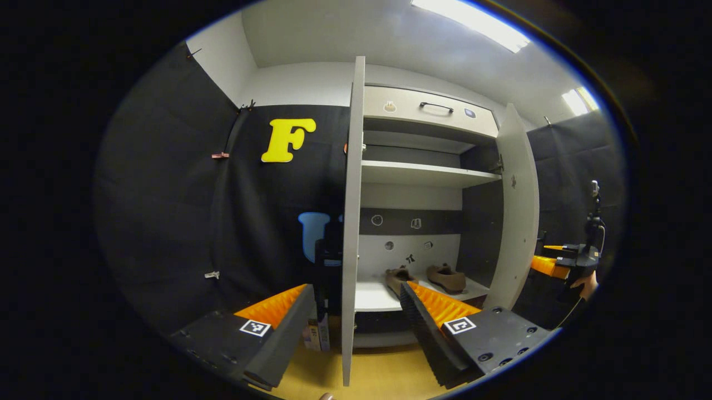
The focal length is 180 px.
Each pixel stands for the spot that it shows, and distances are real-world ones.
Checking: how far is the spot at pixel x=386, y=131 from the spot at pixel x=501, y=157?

approximately 42.0 cm

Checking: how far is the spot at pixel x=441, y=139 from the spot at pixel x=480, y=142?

approximately 16.3 cm

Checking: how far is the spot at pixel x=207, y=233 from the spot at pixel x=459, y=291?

approximately 112.6 cm

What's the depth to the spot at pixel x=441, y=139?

approximately 58.2 cm

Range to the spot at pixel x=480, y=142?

approximately 51.3 cm

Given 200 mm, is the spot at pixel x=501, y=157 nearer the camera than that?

no

